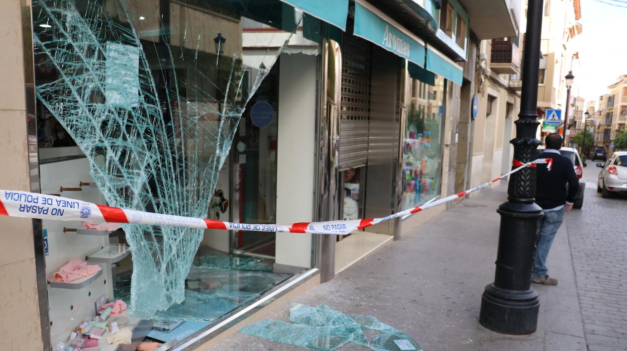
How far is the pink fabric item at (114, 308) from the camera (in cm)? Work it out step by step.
Edge pixels: (98, 313), (126, 304)
Actual span ≈ 21.2 cm
Span in pixels = √((126 − 98)² + (313 − 304)²) = 29 px
Focal length ≈ 480 px
Distance = focal length × actual span ÷ span in pixels = 480 × 21.2 ÷ 29 = 350.9 cm
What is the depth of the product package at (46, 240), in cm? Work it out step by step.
Edge pixels: (45, 228), (46, 255)
Actual span ≈ 16.3 cm
Span in pixels = √((46 − 45)² + (255 − 228)²) = 27 px
Distance = focal length × actual span ÷ span in pixels = 480 × 16.3 ÷ 27 = 289.8 cm
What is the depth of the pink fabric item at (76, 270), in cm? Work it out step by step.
Edge pixels: (52, 281), (97, 264)
Actual span ≈ 30.8 cm
Span in pixels = √((97 − 52)² + (281 − 264)²) = 48 px
Distance = focal length × actual span ÷ span in pixels = 480 × 30.8 ÷ 48 = 308.0 cm
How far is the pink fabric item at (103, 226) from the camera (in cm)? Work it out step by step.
Edge pixels: (82, 225), (120, 227)
Actual span ≈ 26.1 cm
Span in pixels = √((120 − 82)² + (227 − 225)²) = 38 px
Distance = focal length × actual span ÷ span in pixels = 480 × 26.1 ÷ 38 = 329.7 cm
